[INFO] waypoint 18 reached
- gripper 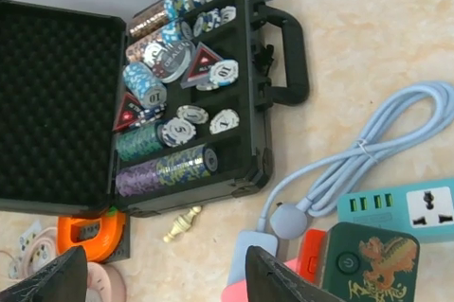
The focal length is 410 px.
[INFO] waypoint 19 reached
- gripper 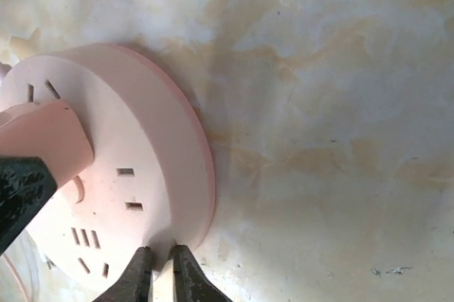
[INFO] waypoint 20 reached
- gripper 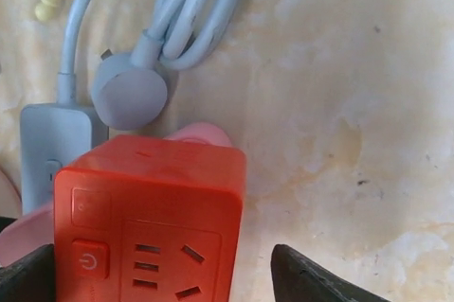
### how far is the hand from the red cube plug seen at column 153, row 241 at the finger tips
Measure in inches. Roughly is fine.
1 inch

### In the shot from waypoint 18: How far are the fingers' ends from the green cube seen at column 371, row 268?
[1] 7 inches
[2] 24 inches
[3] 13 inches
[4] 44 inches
1

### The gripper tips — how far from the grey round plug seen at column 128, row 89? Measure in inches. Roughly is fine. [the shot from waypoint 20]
3 inches

